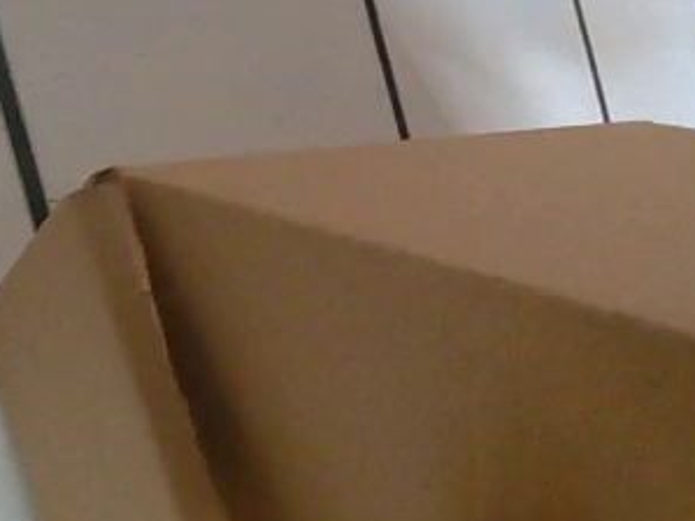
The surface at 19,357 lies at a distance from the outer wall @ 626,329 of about 10.6 cm.
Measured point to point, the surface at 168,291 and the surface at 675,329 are 7.1 cm apart.
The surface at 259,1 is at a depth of 20.8 cm.
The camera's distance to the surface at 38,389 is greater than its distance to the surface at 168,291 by 2.4 cm.
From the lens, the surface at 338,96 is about 22.1 cm away.
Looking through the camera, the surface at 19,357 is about 14.6 cm away.
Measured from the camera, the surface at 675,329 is 6.8 cm away.
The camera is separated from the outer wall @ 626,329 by 7.1 cm.
